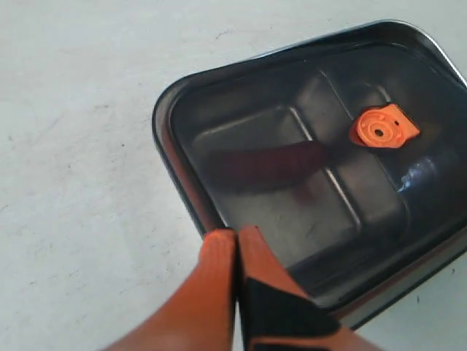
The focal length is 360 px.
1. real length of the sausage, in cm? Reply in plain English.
The estimate for the length of the sausage is 9.2 cm.
